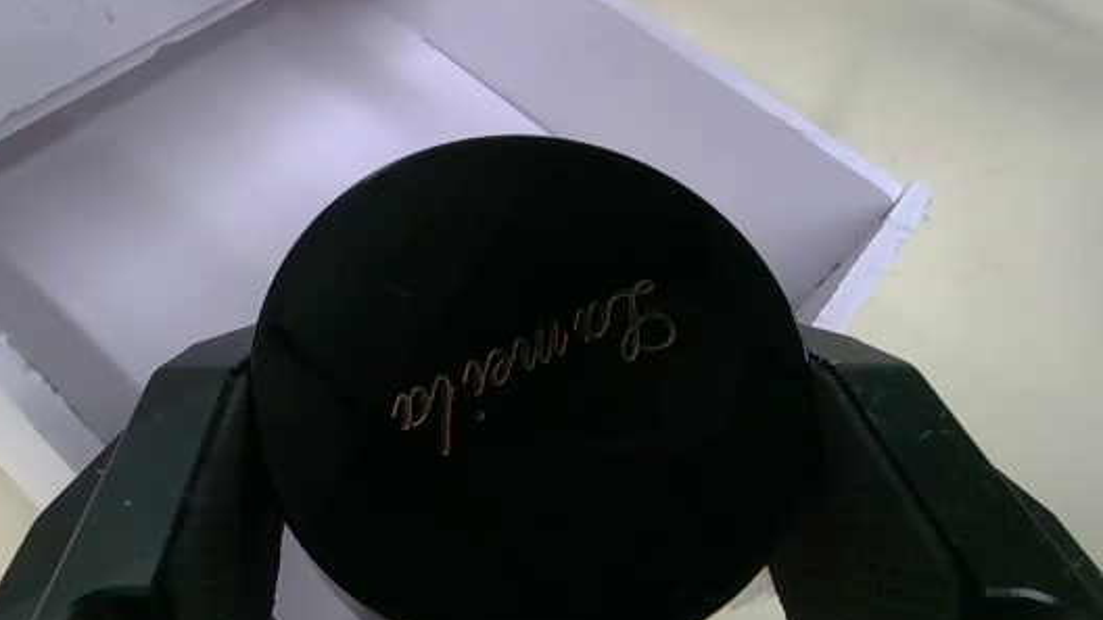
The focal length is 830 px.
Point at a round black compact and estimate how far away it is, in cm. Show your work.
Position in the image: (533, 416)
Endpoints: (290, 529), (770, 274)
Span in the image = sqrt((770 - 290)**2 + (529 - 274)**2) = 544 px
Physical span ~ 5.0 cm
Depth = focal length * physical span / span in the image = 830 * 5.0 / 544 = 7.6 cm
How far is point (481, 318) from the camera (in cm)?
7.6
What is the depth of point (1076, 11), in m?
0.33
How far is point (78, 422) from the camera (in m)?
0.10
